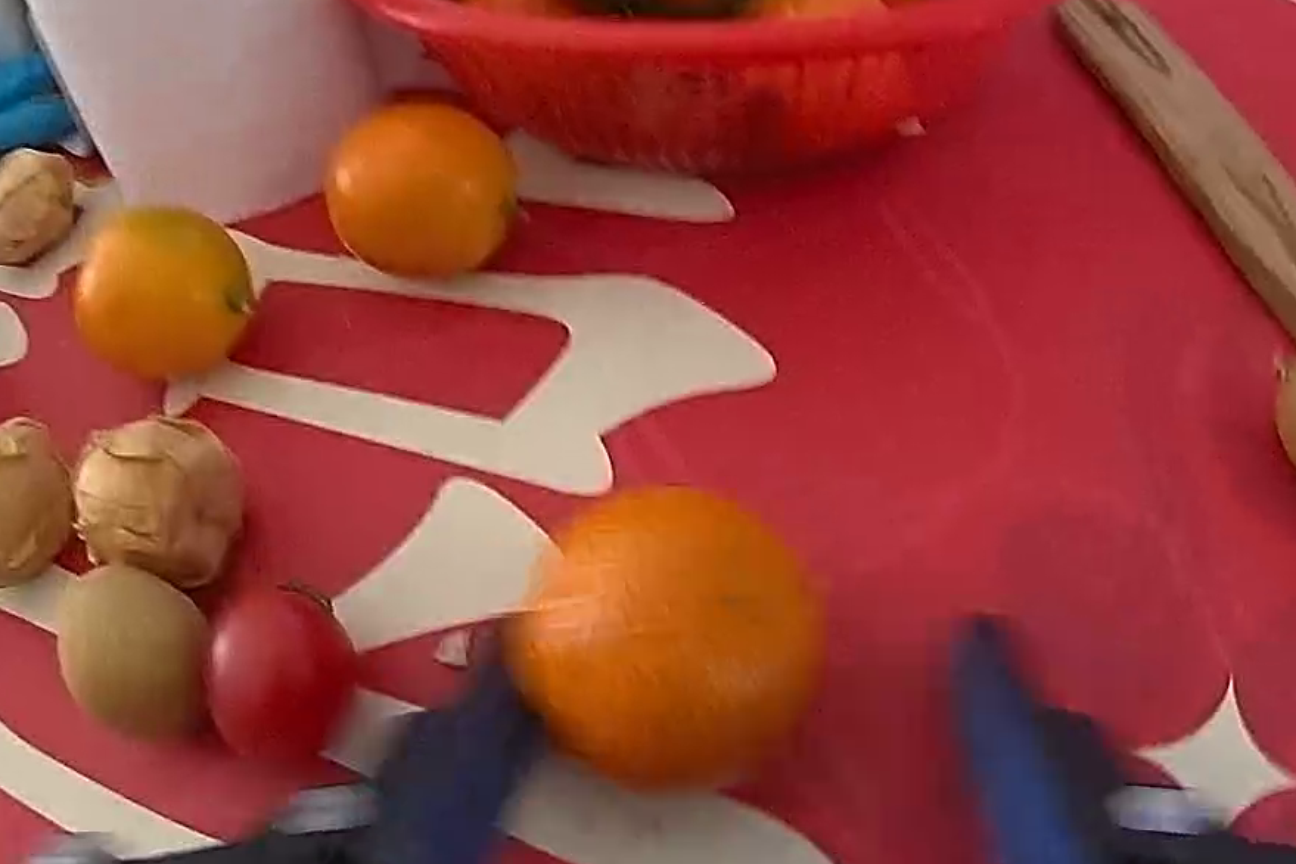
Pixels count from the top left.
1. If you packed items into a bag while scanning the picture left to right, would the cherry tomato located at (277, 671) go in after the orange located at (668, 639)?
no
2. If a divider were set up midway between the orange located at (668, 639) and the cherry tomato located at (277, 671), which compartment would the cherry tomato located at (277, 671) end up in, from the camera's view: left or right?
left
